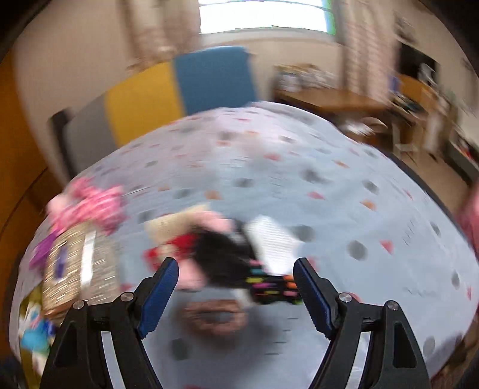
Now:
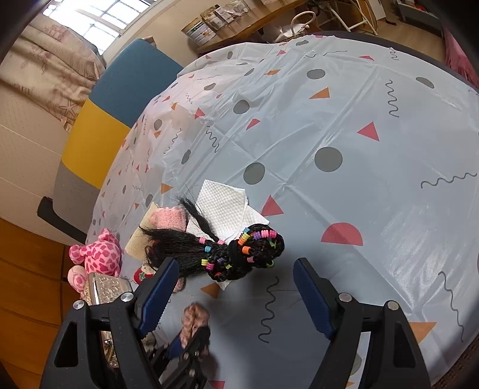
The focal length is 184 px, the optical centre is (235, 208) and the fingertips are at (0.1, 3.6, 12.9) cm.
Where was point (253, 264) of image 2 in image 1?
[286, 297]
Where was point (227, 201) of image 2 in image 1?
[279, 242]
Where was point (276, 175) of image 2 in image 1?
[321, 244]
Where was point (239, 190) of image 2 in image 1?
[292, 240]
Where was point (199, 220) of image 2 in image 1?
[246, 243]
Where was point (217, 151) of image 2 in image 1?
[277, 198]
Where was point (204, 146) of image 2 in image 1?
[264, 185]
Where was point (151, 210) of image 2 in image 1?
[202, 208]
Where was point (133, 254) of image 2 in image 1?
[157, 234]
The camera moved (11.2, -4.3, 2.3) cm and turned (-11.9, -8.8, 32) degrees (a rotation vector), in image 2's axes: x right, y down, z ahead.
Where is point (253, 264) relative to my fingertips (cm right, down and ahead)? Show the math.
Match in image 1: (286, 297)
Lens distortion: too large to triangulate
Depth by eye ≈ 16.4 cm
Right of the camera = (x − centre x) × depth ÷ focal length = (253 − 235) × 16.4 ÷ 184 = 1.6 cm
Down from the camera = (y − centre y) × depth ÷ focal length = (264 − 208) × 16.4 ÷ 184 = 5.0 cm
Offset = (right, down, depth) − fingertips = (1.6, 5.0, 16.4) − (0.1, 3.6, 12.9) = (1.5, 1.4, 3.5) cm
If I closed now, would that point be between the fingertips? no
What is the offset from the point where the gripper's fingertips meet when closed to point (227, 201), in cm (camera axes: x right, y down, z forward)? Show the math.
Match in image 1: (279, 242)
Lens distortion: small
Corrected for the turn = (279, 242) rotated by (11.9, 8.8, -32) degrees = (310, 168)
Shift in x = 310 − 227 = 83 px
Pixels from centre = 310 − 235 = 75 px
Depth = (focal length × move right − pixels from centre × move ahead) ÷ shift = (184 × 11.2 − 75 × 2.3) ÷ 83 = (2060.8 − 172.5) ÷ 83 = 1888.3 ÷ 83 = 22.8 cm
Right of the camera = (x − centre x) × depth ÷ focal length = (227 − 235) × 22.8 ÷ 184 = -1.0 cm
Down from the camera = (y − centre y) × depth ÷ focal length = (201 − 208) × 22.8 ÷ 184 = -0.9 cm
Offset = (right, down, depth) − fingertips = (-1.0, -0.9, 22.8) − (0.1, 3.6, 12.9) = (-1.1, -4.5, 9.9) cm
If I closed now, would that point be between the fingertips? no
